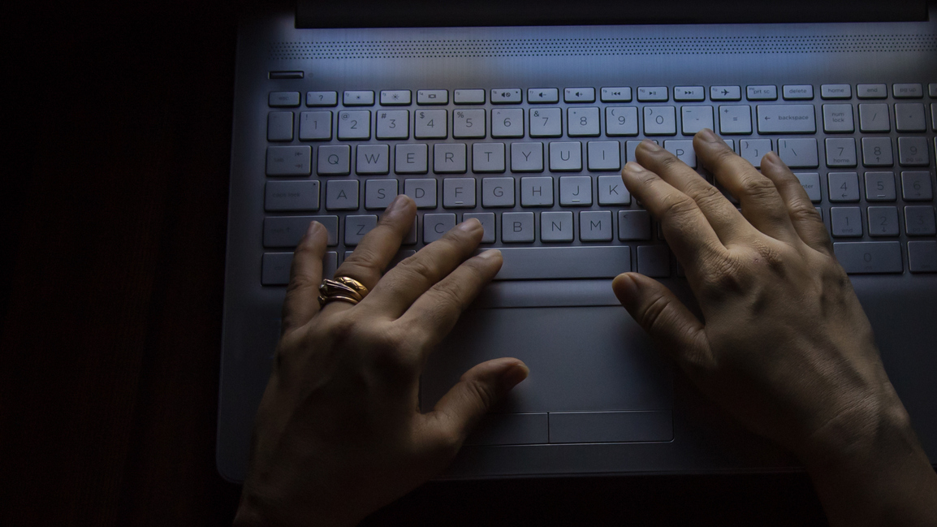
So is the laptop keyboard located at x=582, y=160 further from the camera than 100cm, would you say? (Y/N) N.
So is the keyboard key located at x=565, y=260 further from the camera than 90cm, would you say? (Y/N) N.
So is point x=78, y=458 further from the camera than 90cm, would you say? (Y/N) N.
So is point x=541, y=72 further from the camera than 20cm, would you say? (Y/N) Y.
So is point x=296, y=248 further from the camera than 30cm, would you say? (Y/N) Y.
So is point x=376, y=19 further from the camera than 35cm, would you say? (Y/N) Y.
